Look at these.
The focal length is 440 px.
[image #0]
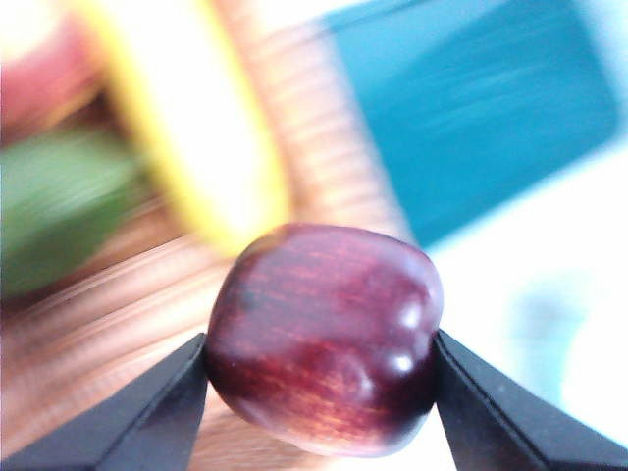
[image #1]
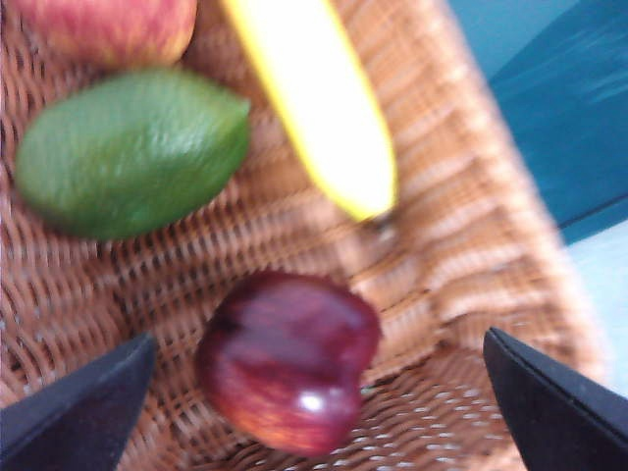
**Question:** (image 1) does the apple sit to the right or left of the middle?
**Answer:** left

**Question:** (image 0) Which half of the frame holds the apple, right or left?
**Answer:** left

